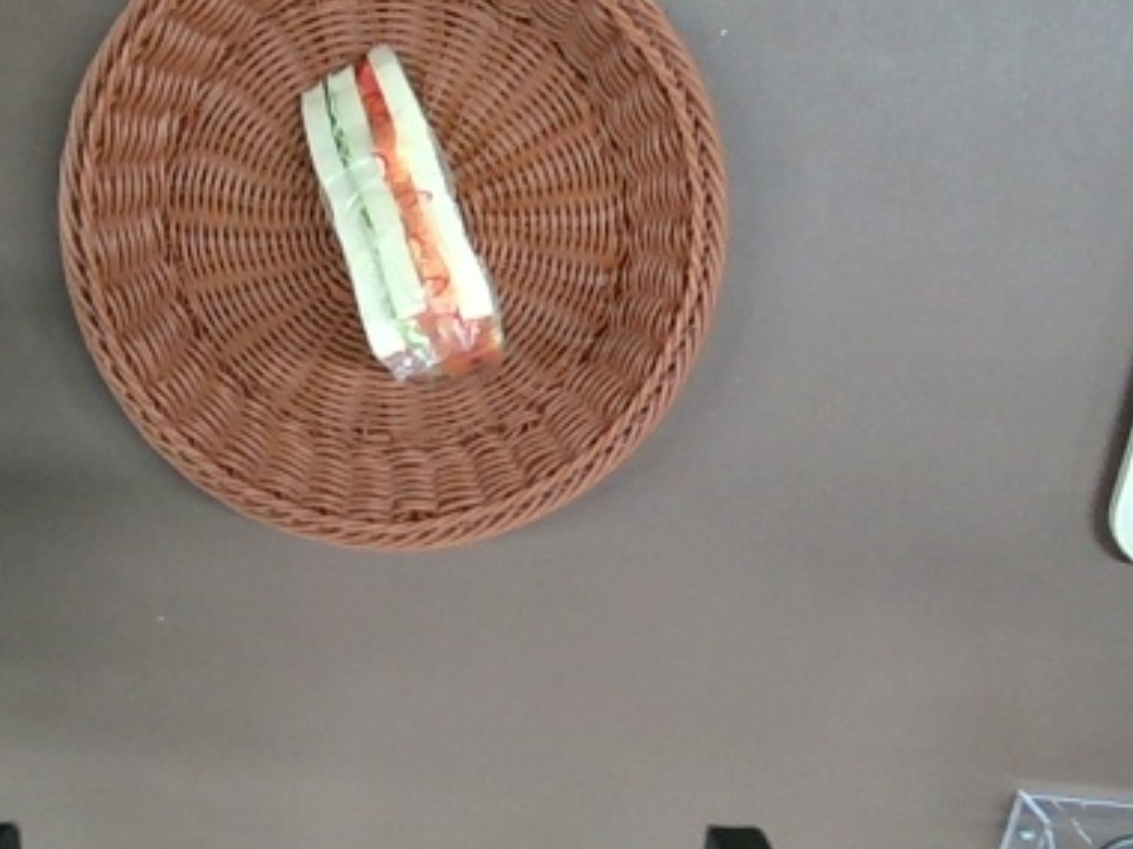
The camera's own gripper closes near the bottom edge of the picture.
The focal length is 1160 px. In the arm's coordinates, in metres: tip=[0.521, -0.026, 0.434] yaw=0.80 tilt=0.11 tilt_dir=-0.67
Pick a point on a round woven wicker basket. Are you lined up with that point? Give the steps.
Round woven wicker basket: at (213, 236)
Going straight down, the gripper lands at: (418, 343)
Offset right in the picture ≈ -0.096 m
Offset up in the picture ≈ 0.054 m
Picture right, in the arm's axes = (cos(yaw), sin(yaw)) = (cos(0.80), sin(0.80)) = (0.697, 0.717)
Picture up, in the arm's axes = (-sin(yaw), cos(yaw)) = (-0.717, 0.697)
Move = offset right × picture right + offset up × picture up = -0.096 × (0.697, 0.717) + 0.054 × (-0.717, 0.697) = (-0.106, -0.031) m
Goal = tip + move = (0.521, -0.026) + (-0.106, -0.031) = (0.415, -0.057) m
Distance to move = √((-0.106)² + (-0.031)²) = 0.110 m
Lined up (within 0.02 m)? 0.110 ≥ 0.02, so no
